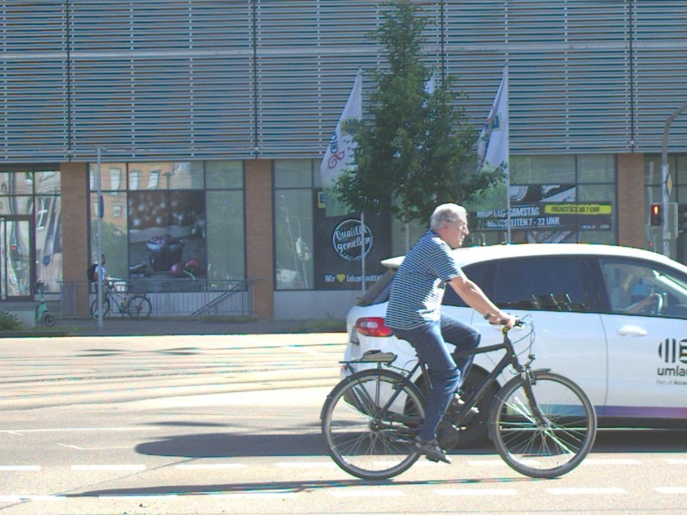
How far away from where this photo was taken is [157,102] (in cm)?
6315

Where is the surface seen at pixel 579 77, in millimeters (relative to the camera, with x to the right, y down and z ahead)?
(6724, -5087, 62573)

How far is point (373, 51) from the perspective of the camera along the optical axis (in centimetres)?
6281

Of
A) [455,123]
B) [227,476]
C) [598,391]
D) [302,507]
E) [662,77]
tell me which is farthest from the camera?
[662,77]

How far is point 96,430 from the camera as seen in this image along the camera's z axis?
59.6 ft

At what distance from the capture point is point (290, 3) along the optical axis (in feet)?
206

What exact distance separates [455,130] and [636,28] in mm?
10208

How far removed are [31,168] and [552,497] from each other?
5371 cm

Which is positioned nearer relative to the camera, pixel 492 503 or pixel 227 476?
pixel 492 503

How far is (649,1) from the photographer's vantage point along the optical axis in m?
62.6

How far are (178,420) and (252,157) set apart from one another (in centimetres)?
4470

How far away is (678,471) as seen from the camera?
15.1m

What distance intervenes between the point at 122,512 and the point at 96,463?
2563 mm

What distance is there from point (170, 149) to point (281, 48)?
4294 mm

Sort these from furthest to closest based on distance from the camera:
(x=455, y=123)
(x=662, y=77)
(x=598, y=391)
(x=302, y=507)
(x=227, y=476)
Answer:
(x=662, y=77) → (x=455, y=123) → (x=598, y=391) → (x=227, y=476) → (x=302, y=507)

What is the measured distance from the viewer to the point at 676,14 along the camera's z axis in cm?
6243

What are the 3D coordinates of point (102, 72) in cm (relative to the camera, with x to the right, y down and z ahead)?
(-693, -527, 6321)

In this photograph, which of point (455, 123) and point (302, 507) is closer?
point (302, 507)

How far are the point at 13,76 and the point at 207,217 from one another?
687cm

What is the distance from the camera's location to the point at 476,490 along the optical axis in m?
13.9

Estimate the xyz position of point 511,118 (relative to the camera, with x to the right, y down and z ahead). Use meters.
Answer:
(4.68, -3.84, 61.01)

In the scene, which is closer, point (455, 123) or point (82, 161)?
point (455, 123)

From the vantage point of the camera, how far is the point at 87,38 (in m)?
63.3
